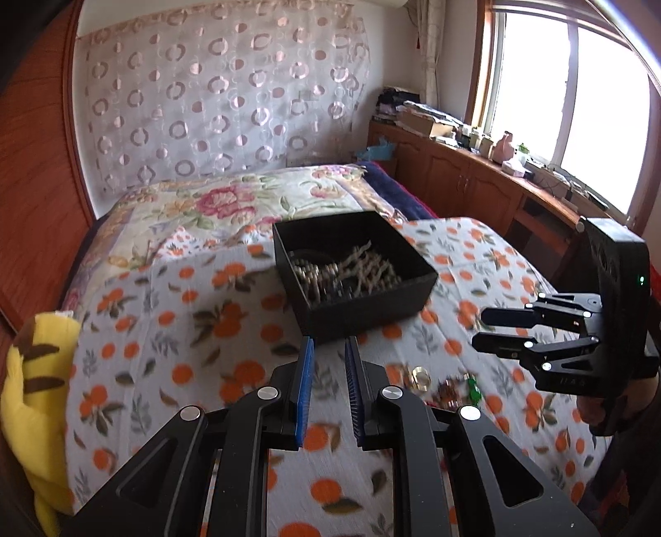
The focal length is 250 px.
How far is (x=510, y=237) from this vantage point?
3.826ft

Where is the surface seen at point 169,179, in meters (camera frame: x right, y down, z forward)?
(-1.278, -0.812, 1.607)

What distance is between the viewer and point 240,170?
6.021 feet

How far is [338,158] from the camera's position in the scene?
2059mm

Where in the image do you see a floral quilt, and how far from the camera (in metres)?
(248,198), 1.016 metres

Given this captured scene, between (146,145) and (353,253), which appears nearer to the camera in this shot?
(353,253)

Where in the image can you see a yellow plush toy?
[33, 392]

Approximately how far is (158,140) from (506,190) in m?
2.320

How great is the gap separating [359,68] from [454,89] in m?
0.802

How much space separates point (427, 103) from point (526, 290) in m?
2.031

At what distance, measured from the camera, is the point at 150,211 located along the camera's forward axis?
874 millimetres

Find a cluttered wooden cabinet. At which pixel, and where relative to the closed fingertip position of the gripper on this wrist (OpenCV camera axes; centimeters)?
(475, 173), offset (85.5, -66.6, 108.6)

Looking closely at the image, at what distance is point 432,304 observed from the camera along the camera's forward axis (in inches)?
10.73

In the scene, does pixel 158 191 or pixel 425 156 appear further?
pixel 425 156

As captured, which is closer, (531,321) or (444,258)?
(531,321)

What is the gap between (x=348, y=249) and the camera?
1.029ft

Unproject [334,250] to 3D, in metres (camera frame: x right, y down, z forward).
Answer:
(0.006, -0.038, 0.310)

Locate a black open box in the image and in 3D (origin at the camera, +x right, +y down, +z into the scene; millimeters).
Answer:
(364, 305), at (28, 20, 204)

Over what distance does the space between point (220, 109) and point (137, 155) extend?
2.433 feet

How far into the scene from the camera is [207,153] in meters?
1.624

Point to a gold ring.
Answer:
(420,377)

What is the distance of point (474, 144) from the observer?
4.651 ft
